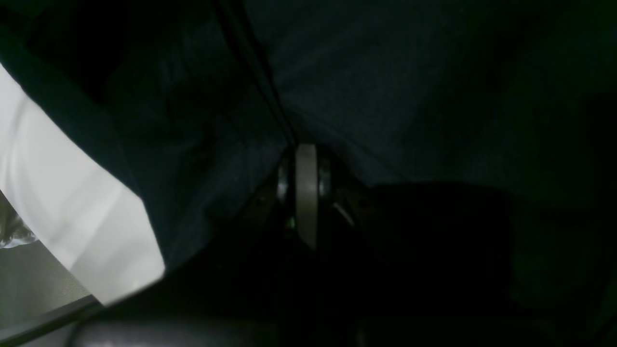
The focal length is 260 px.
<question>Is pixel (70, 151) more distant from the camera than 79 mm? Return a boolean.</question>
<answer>true</answer>
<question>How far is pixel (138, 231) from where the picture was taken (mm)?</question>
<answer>156 mm</answer>
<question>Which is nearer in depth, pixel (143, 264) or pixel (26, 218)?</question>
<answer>pixel (143, 264)</answer>
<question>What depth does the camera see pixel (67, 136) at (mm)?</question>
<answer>159 mm</answer>
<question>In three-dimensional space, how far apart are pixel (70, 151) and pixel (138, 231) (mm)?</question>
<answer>71 mm</answer>
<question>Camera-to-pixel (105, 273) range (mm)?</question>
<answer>171 mm</answer>
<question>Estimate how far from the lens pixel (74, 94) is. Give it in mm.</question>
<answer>156 mm</answer>
